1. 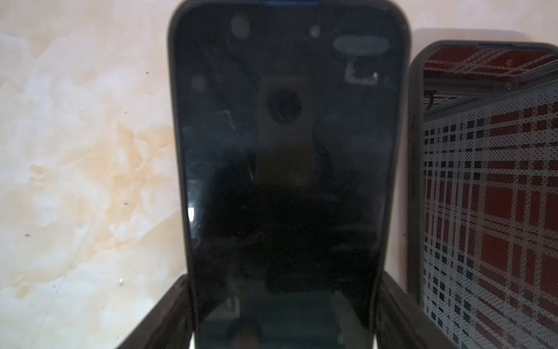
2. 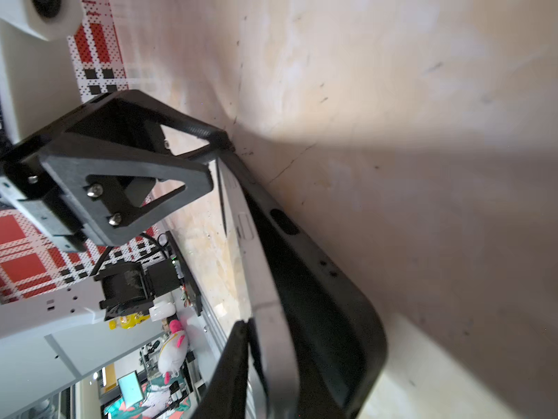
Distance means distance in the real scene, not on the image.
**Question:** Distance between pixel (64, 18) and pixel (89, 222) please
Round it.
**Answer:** 10 centimeters

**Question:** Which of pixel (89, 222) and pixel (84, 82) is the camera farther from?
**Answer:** pixel (84, 82)

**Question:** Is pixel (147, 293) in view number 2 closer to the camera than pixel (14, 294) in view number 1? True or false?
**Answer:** false

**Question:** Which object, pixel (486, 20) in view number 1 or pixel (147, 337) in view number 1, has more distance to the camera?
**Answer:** pixel (486, 20) in view number 1

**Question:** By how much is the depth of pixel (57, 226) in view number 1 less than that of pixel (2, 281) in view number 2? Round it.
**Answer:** 47 centimeters

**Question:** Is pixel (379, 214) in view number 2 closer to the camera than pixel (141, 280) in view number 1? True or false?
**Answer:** true

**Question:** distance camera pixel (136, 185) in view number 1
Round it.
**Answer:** 11 centimeters

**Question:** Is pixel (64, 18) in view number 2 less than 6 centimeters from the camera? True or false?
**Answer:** false

